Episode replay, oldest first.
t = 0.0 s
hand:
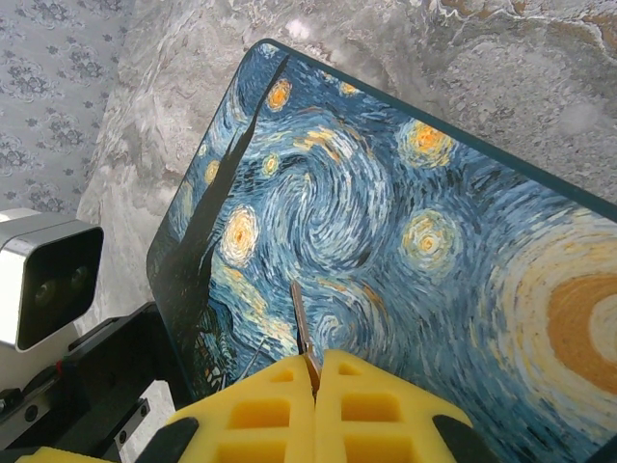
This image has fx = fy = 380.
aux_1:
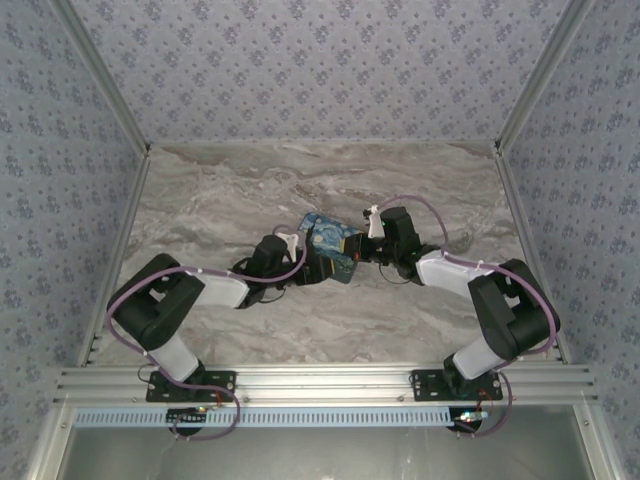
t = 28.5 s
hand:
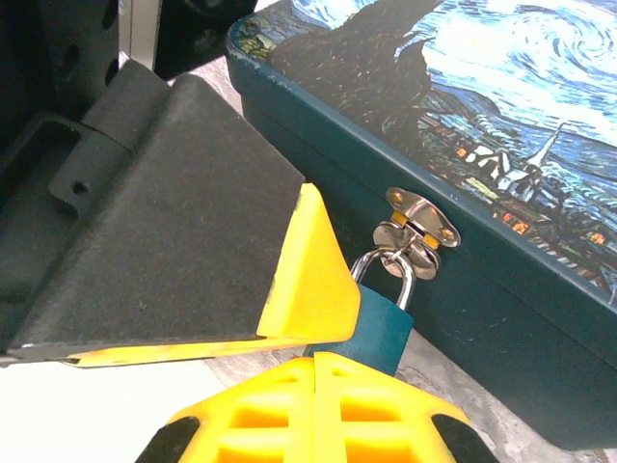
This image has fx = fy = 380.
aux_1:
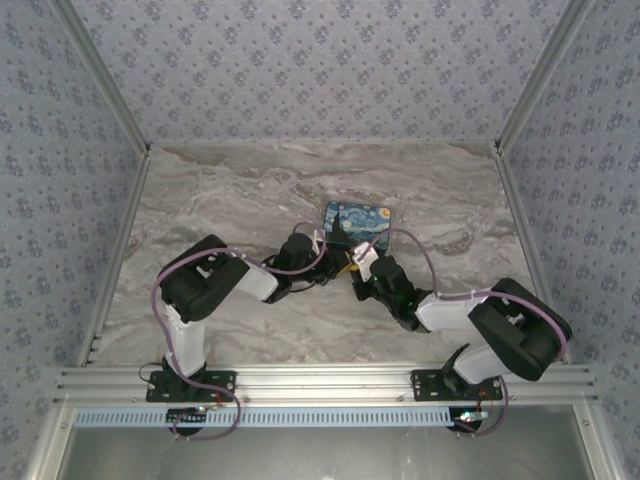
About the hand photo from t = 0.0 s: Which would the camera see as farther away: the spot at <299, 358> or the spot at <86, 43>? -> The spot at <86, 43>.
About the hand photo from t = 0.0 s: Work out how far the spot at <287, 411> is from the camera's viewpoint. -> Approx. 6.8 cm.
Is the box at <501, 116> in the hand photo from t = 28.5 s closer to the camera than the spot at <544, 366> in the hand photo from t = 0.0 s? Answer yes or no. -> No.
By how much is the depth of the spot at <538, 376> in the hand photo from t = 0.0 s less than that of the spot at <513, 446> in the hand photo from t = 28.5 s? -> 5.1 cm.
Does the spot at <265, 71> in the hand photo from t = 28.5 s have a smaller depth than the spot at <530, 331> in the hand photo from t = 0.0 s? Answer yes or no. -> No.
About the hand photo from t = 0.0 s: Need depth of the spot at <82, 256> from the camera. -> Approx. 15.5 cm.
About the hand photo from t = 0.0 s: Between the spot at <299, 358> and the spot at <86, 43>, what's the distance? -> Approx. 71.1 cm.
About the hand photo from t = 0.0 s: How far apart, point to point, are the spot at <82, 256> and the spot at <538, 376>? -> Approx. 16.3 cm.
